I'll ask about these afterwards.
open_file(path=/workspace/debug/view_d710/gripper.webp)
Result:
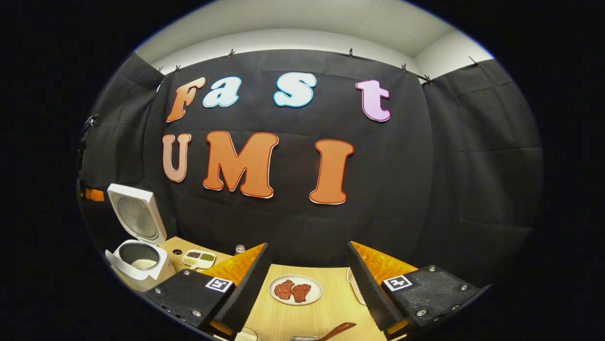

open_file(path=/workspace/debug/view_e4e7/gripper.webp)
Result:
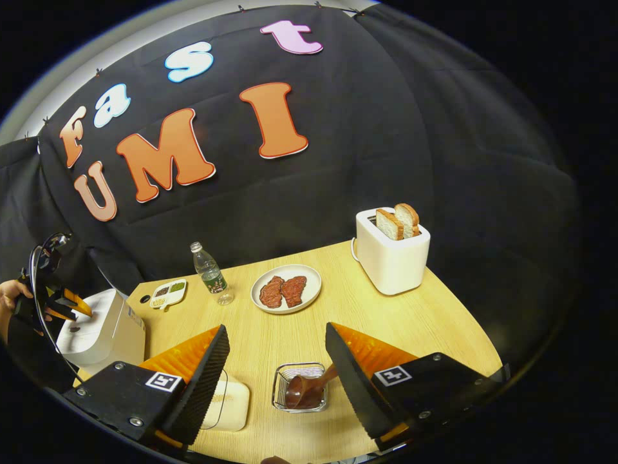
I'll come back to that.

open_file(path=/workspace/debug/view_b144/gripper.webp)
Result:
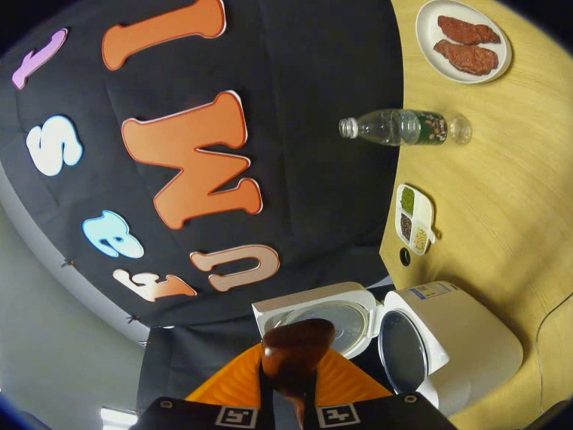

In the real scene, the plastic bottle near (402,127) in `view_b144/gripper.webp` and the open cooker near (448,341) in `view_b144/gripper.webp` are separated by 31 centimetres, point to point.
